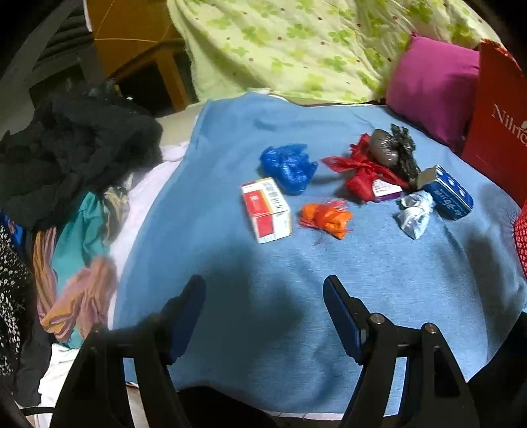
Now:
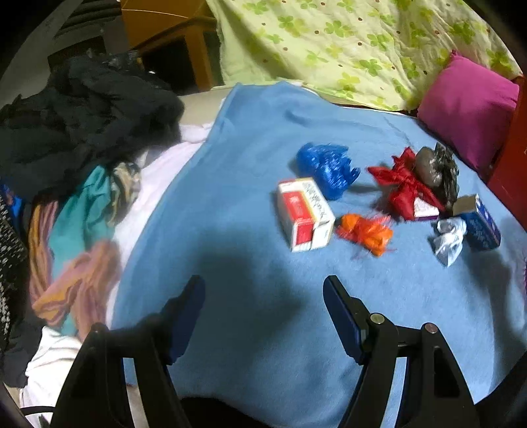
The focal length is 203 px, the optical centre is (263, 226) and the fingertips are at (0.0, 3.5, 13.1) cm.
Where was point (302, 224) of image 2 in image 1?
[260, 218]
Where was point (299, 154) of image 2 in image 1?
[262, 158]
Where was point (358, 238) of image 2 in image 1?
[318, 224]
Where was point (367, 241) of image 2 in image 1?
[327, 226]
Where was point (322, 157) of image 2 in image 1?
[280, 157]
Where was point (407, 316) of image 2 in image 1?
[375, 292]
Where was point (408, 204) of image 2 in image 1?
[365, 186]
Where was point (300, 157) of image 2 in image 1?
[263, 161]
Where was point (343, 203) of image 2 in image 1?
[306, 196]
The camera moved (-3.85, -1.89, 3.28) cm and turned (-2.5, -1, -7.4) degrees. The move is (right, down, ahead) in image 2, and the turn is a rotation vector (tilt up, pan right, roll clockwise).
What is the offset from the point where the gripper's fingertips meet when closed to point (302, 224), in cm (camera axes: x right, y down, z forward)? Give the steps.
Same point in image 1: (260, 218)
Lens distortion: small
Corrected for the turn = (260, 218) rotated by (2.5, 1, 7.4) degrees = (265, 209)
Shift in x = 265 - 302 = -37 px
Pixels from centre = 265 - 263 = 2 px
Depth = (focal length · move right - pixels from centre · move ahead) / shift = (203 · (-3.85) - 2 · 3.28) / (-37) = (-781.55 - 6.56) / (-37) = -788.11 / (-37) = 21.3 cm
Right of the camera = (x - centre x) · depth / focal length = (302 - 263) · 21.3 / 203 = 4.1 cm
Down from the camera = (y - centre y) · depth / focal length = (224 - 226) · 21.3 / 203 = -0.2 cm
From the fingertips = (right, down, depth) - fingertips = (4.1, -0.2, 21.3) - (0.0, 3.5, 13.1) = (4.1, -3.7, 8.2) cm
Would closing now pinch that exact spot? no
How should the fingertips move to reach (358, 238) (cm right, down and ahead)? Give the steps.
Same point in image 1: (318, 224)
Lens distortion: too large to triangulate
Depth by eye ≈ 23.2 cm
Right of the camera ≈ 11.9 cm
Down from the camera ≈ 1.5 cm
From the fingertips = (right, down, depth) - fingertips = (11.9, 1.5, 23.2) - (0.0, 3.5, 13.1) = (11.9, -2.0, 10.1) cm
Would closing now pinch that exact spot? no
